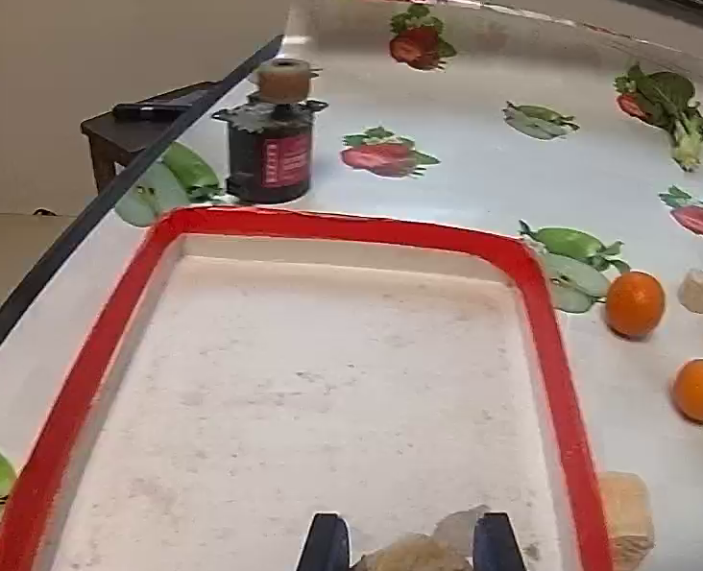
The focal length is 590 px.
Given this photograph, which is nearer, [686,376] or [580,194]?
[686,376]

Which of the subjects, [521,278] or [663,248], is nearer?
[521,278]

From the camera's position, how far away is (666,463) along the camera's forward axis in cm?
24.0

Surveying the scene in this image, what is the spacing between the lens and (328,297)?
31.6 centimetres

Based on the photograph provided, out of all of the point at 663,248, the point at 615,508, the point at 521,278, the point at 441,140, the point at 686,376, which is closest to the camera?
the point at 615,508

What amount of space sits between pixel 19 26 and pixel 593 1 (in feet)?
5.014

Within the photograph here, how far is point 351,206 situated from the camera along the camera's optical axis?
0.398 metres

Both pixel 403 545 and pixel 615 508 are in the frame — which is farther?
pixel 615 508

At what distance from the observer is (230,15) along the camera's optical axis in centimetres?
137.6

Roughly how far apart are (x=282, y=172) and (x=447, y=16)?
1.194ft

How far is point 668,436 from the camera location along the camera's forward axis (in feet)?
0.830

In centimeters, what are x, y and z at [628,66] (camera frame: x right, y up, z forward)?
(32.4, 27.8, 62.8)

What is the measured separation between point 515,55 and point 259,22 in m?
0.938

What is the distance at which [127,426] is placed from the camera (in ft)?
0.787

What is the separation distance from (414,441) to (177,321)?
13.6cm

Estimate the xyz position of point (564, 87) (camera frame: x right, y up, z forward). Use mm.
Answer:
(240, 239, 636)

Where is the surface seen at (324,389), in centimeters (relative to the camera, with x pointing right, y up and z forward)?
(-1.3, -4.6, 26.4)

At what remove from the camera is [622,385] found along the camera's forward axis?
0.279 metres

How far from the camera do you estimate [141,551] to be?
0.194m

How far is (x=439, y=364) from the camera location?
11.06 inches

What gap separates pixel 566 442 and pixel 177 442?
0.163 m

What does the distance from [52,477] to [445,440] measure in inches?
6.41

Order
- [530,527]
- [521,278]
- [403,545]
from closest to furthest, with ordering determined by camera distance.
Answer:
[403,545]
[530,527]
[521,278]
